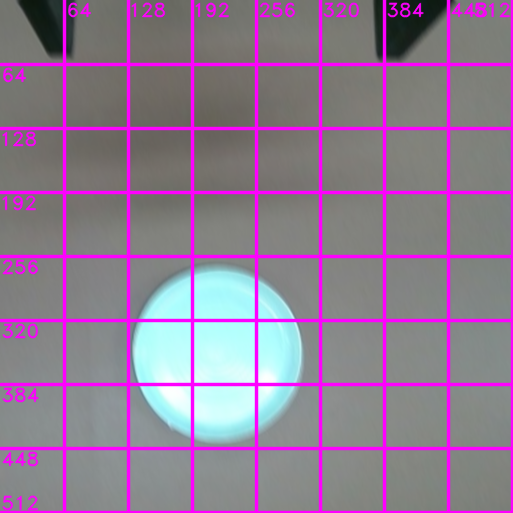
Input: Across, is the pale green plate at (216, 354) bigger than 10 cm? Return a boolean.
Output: True
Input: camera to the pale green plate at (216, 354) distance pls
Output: Roughly 56.6 cm from the viewpoint.
